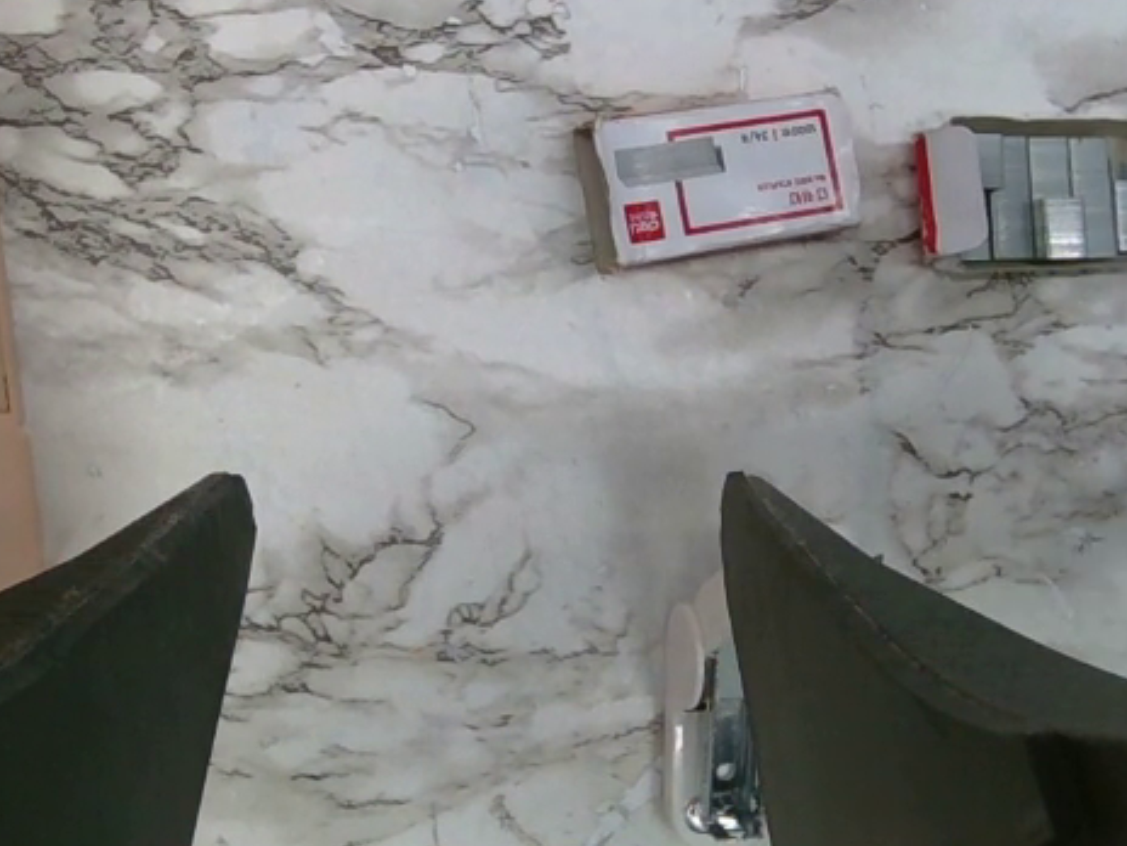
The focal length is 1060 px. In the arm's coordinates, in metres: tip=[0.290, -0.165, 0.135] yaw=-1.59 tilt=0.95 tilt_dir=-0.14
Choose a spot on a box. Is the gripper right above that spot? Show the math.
Box: at (720, 176)
Going straight down, the gripper lands at: (421, 472)
Gap right in the image ≈ 0.074 m
Gap up in the image ≈ 0.075 m
Image right, in the arm's axes = (cos(yaw), sin(yaw)) = (cos(-1.59), sin(-1.59)) = (-0.019, -1.000)
Image up, in the arm's axes = (-sin(yaw), cos(yaw)) = (1.000, -0.019)
Move = gap right × image right + gap up × image up = 0.074 × (-0.019, -1.000) + 0.075 × (1.000, -0.019) = (0.074, -0.075) m
Goal = tip + move = (0.290, -0.165) + (0.074, -0.075) = (0.364, -0.240) m
Length of the move = √(0.074² + (-0.075)²) = 0.105 m
Lined up (within 0.02 m)? 0.105 ≥ 0.02, so no
